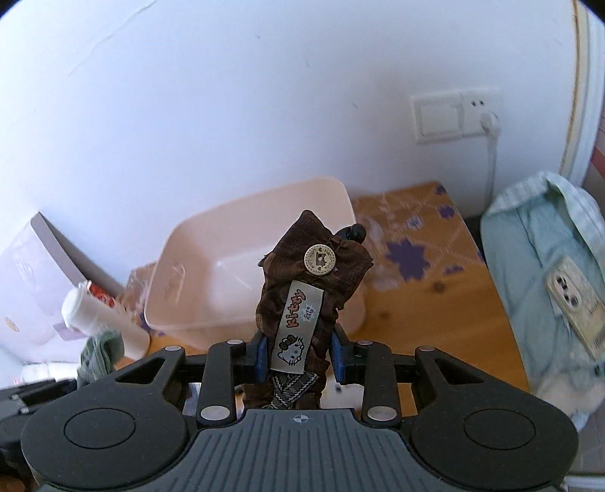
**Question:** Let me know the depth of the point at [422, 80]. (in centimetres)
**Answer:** 32.3 centimetres

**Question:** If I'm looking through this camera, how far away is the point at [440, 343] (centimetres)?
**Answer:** 31.5 centimetres

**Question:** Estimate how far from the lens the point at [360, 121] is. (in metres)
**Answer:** 0.395 metres

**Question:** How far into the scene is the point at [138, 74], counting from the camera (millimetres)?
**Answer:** 276 millimetres

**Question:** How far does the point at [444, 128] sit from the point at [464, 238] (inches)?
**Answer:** 7.3 inches

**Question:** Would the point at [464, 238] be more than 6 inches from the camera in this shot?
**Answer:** yep

